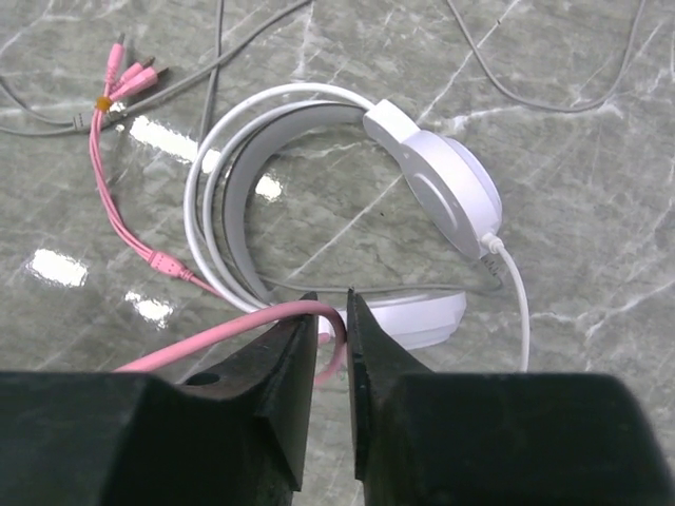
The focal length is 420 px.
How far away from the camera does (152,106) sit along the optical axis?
1.106ft

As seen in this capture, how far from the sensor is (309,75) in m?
0.346

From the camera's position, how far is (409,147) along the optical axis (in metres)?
0.279

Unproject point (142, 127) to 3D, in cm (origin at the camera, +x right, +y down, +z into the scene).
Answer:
(-16.5, -10.1, 33.6)

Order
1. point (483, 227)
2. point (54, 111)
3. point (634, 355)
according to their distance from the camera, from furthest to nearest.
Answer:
point (634, 355) > point (54, 111) > point (483, 227)

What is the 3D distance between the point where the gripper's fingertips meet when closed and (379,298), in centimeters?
20.5

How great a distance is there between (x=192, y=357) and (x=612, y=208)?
0.386 metres

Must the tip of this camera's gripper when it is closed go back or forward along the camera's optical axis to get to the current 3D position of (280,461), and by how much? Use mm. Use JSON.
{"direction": "back", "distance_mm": 74}

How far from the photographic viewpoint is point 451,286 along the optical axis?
35.5 centimetres

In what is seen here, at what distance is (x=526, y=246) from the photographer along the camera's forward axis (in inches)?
14.16

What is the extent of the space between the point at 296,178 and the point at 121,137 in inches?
5.74

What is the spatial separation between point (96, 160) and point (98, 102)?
45 mm

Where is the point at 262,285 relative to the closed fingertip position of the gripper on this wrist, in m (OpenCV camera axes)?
(-0.060, 0.009, 0.176)

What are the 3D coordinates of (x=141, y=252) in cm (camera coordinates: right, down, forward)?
(-16.5, 0.2, 33.4)

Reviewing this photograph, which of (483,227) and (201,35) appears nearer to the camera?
(483,227)

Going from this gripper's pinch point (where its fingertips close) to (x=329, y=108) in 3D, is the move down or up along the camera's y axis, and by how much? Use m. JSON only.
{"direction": "up", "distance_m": 0.123}

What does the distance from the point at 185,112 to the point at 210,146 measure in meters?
0.058

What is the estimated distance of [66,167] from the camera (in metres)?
0.332

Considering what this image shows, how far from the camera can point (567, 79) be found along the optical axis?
1.190 feet

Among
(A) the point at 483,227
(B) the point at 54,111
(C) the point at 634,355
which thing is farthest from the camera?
(C) the point at 634,355

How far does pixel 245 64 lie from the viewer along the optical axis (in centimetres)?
34.2

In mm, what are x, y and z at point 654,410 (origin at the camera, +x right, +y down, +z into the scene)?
(278, 144, 369)

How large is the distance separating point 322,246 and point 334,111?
0.108 meters

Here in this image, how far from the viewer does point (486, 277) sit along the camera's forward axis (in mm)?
357

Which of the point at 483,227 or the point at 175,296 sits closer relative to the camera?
the point at 483,227

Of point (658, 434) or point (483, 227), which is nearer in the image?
point (483, 227)

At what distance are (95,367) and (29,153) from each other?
0.181m
